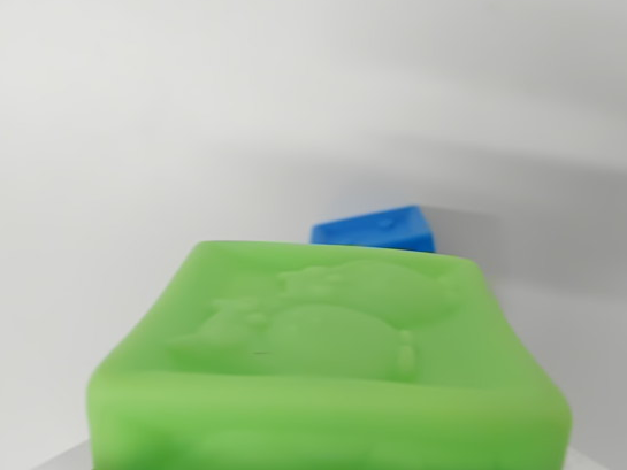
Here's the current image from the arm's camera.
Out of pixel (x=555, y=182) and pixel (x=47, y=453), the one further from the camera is pixel (x=47, y=453).
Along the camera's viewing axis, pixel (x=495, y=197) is 27.9 cm out.
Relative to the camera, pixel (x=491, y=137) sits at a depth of 27.2 cm.
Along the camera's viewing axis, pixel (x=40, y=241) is 29.8 cm out.
